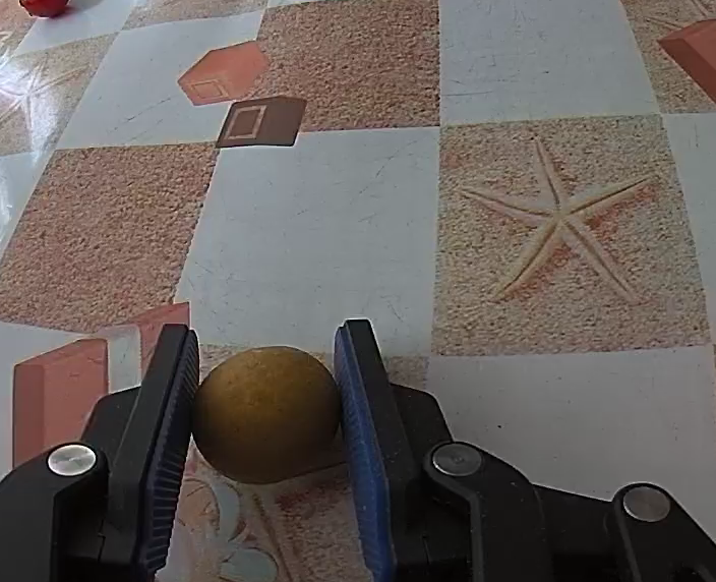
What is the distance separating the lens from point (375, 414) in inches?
3.62

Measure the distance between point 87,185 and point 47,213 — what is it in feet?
0.05

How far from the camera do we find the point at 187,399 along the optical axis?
4.11 inches

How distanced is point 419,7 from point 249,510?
162mm

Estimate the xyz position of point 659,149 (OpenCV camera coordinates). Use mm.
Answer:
(79, -33, 145)

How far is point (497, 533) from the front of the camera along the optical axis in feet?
0.23

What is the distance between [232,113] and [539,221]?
0.10 meters

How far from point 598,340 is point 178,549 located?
0.313 feet

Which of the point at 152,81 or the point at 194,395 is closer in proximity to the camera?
the point at 194,395

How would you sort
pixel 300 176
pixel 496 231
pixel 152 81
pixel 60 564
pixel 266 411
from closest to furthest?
pixel 60 564, pixel 266 411, pixel 496 231, pixel 300 176, pixel 152 81

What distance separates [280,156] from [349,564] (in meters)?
0.11

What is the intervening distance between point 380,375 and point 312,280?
0.05 meters

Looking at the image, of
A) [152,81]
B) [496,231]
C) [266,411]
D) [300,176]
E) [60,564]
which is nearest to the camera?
[60,564]

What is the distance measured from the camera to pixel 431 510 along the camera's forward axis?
0.257 ft

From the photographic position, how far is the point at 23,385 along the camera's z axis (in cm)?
14.4

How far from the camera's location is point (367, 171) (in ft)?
0.53

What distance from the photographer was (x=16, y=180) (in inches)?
7.35

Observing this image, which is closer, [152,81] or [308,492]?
[308,492]

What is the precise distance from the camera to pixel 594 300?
0.13 metres

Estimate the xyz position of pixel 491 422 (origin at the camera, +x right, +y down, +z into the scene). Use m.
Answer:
(0.027, 0.027, 0.122)

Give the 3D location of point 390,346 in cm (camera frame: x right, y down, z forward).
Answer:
(0.7, 1.2, 13.5)

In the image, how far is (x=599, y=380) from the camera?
0.12 metres

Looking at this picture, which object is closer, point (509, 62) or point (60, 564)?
point (60, 564)
